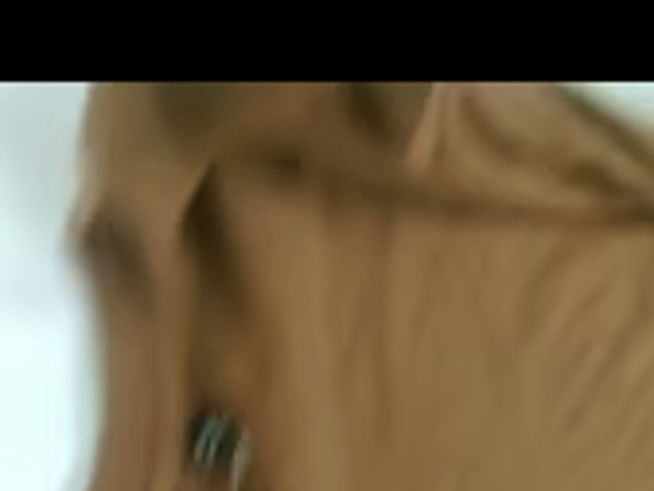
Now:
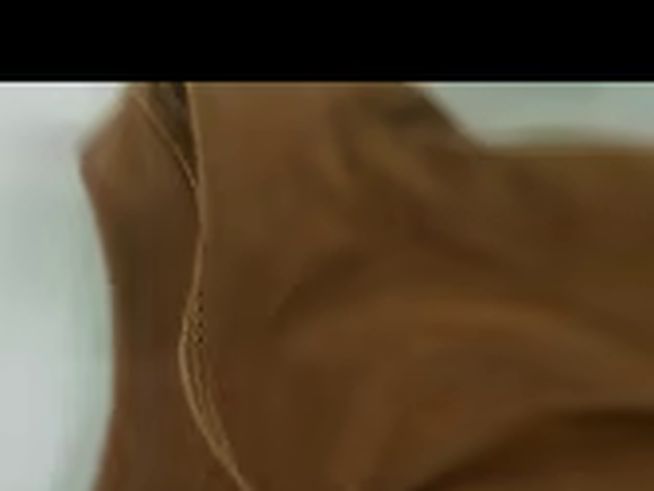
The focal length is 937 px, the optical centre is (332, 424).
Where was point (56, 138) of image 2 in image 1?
out of view
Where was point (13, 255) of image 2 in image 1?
out of view
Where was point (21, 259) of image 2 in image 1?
out of view
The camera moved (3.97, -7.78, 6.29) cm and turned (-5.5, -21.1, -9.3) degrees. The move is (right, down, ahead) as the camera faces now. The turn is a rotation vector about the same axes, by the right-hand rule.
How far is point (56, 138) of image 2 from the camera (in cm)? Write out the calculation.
Match in image 1: out of view, so can't triangulate
Depth by eye ≈ 20.8 cm
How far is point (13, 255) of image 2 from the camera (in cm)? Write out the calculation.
Match in image 1: out of view, so can't triangulate
Depth by eye ≈ 21.5 cm
